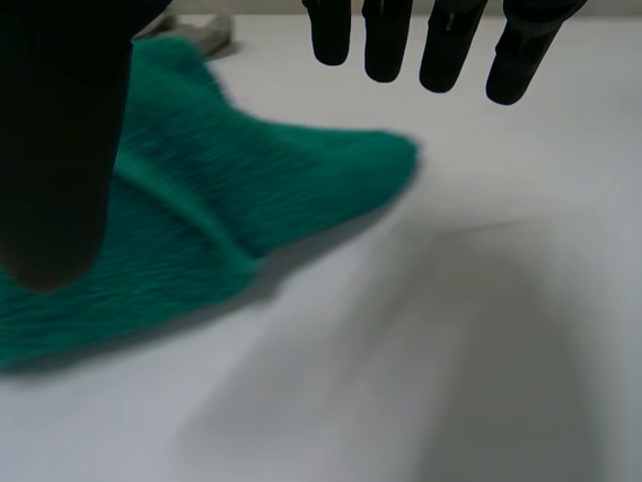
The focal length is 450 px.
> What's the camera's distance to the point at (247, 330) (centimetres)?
19.0 centimetres.
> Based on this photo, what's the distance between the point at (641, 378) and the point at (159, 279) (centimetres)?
18.7 centimetres.
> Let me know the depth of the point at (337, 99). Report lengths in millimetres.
400 millimetres.
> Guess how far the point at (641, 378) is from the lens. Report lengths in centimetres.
16.0 centimetres.
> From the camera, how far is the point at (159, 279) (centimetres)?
19.0 centimetres.
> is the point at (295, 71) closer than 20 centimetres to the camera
No.
